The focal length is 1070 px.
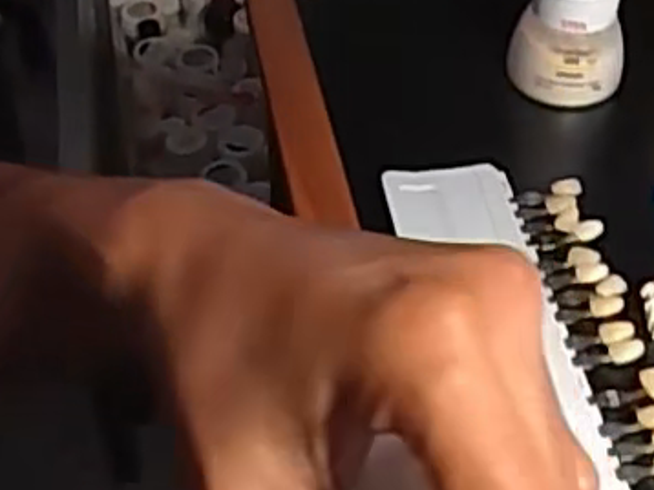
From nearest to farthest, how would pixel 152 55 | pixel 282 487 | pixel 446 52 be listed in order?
pixel 282 487
pixel 446 52
pixel 152 55

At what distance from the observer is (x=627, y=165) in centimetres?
49.6

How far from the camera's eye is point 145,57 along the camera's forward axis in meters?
1.038

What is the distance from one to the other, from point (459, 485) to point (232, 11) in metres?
0.904

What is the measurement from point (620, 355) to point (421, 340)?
19.6cm

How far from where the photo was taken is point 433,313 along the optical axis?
0.676 ft

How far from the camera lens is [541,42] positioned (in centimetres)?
46.0

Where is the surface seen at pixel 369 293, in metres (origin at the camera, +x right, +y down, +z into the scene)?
(0.009, 0.010, 0.216)

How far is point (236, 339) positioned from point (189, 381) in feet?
0.050

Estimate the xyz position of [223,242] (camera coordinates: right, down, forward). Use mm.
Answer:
(-24, -1, 248)

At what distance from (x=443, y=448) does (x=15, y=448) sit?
1.068 m

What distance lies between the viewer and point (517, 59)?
475 mm

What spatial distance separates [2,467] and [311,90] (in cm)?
83.4

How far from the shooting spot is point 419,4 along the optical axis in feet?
1.763

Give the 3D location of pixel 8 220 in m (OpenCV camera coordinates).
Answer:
(-0.087, -0.007, 0.292)

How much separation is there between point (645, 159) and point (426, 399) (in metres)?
0.320

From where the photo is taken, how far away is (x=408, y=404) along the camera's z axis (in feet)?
0.669

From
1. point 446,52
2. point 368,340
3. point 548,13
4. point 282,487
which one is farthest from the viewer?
point 446,52

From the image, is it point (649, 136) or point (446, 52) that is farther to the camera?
point (446, 52)

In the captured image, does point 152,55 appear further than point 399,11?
Yes

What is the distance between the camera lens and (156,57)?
3.399ft

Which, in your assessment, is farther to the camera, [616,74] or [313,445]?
[616,74]

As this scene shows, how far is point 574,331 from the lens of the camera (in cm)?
38.8
